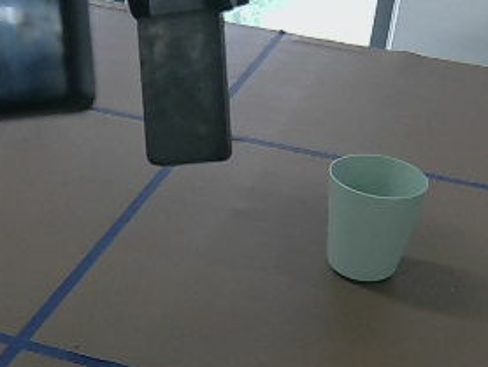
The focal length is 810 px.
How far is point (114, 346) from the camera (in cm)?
56.2
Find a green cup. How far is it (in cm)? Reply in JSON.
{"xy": [374, 199], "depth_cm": 60.3}
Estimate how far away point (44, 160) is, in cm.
78.1
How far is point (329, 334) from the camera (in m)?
0.598
